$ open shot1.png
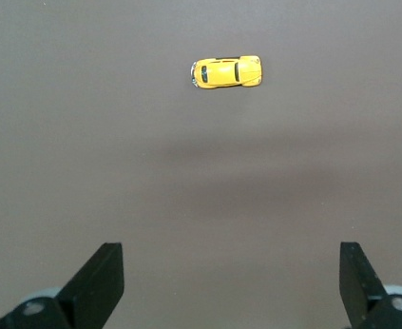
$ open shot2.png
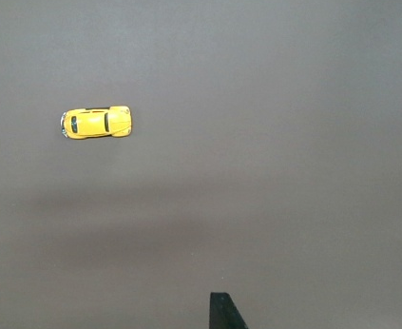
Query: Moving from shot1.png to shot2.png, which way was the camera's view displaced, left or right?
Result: Right
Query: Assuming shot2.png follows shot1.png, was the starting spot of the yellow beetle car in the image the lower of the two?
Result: No
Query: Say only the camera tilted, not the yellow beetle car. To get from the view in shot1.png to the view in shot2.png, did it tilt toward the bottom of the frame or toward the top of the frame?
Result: Toward the top of the frame
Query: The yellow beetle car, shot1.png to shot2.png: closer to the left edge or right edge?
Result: Left edge
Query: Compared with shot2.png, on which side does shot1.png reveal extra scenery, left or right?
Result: Left
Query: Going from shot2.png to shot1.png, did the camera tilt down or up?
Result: Down
